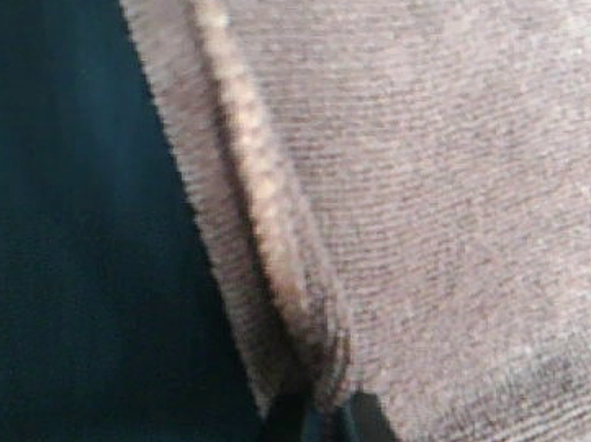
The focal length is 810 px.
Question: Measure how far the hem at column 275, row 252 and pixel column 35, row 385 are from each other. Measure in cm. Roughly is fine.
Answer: 4 cm.

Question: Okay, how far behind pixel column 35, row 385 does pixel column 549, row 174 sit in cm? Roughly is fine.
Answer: 4 cm.

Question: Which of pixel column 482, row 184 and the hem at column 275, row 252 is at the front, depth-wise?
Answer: The hem at column 275, row 252.

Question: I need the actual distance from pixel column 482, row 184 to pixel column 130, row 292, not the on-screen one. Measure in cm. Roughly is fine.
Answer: 6 cm.

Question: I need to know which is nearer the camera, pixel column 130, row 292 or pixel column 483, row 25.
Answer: Pixel column 130, row 292.

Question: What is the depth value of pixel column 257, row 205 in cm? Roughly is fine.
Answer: 12 cm.

